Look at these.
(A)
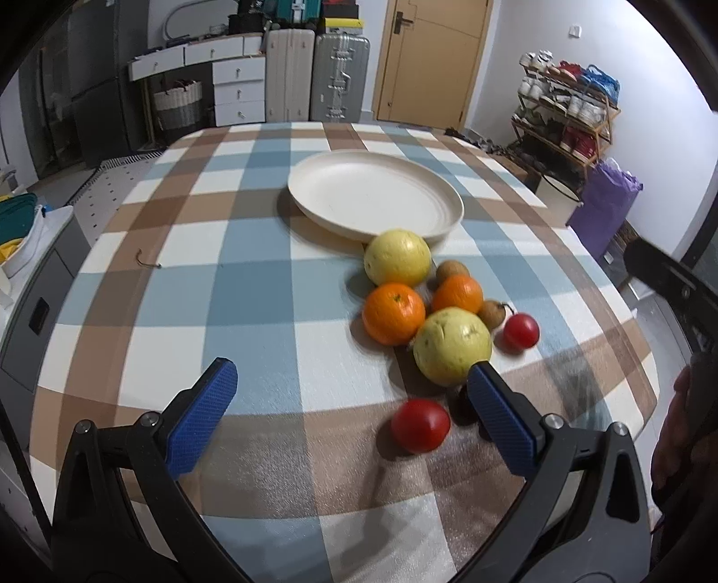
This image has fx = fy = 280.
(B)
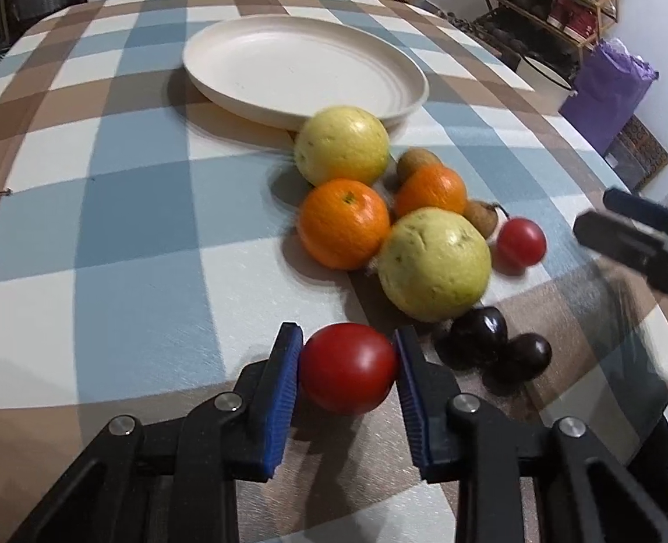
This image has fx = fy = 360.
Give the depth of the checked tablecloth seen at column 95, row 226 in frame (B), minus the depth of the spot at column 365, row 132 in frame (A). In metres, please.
-0.356 m
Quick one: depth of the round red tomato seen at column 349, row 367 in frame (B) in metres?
0.104 m
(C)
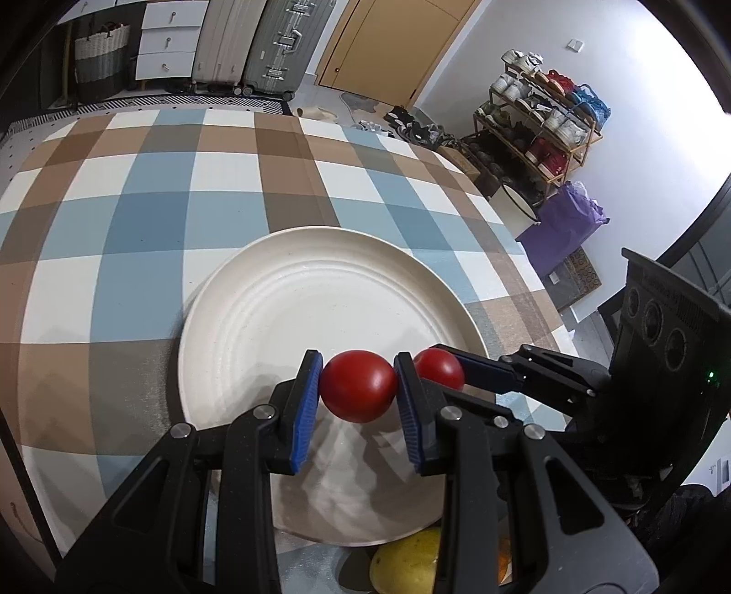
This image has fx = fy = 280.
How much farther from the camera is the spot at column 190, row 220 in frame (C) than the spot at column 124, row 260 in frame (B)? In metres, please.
0.030 m
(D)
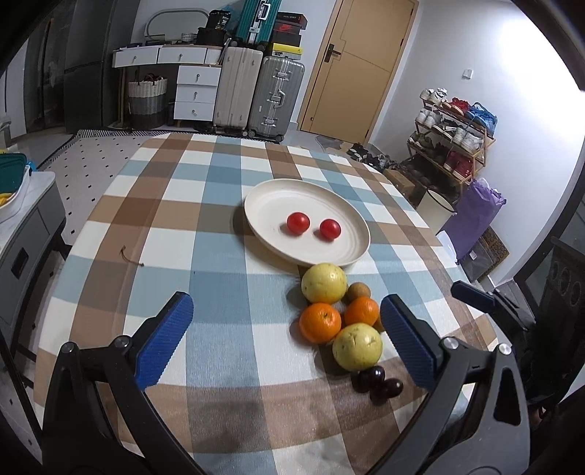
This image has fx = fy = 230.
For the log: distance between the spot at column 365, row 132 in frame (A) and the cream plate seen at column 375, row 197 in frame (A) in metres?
0.289 m
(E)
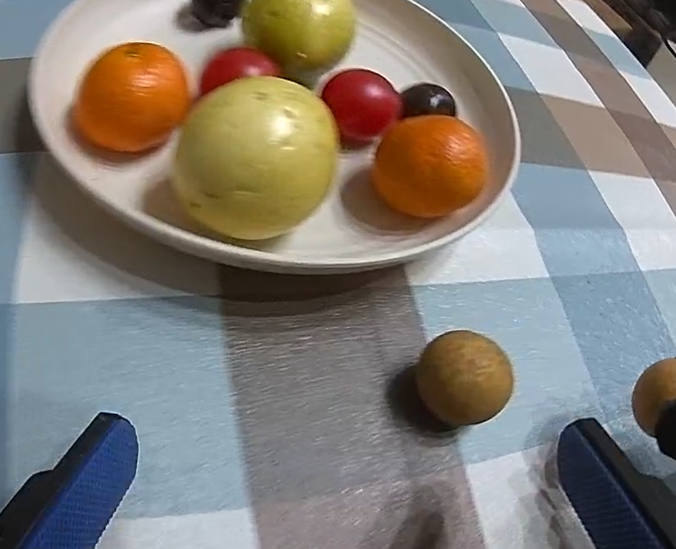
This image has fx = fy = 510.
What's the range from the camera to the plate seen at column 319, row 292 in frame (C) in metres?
0.184 m
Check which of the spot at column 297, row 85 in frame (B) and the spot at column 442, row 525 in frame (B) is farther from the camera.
the spot at column 297, row 85 in frame (B)
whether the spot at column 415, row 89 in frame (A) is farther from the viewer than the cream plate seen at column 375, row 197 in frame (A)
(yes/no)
yes
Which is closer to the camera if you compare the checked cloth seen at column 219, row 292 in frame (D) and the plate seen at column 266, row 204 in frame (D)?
the checked cloth
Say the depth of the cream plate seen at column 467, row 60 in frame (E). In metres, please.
0.226 m
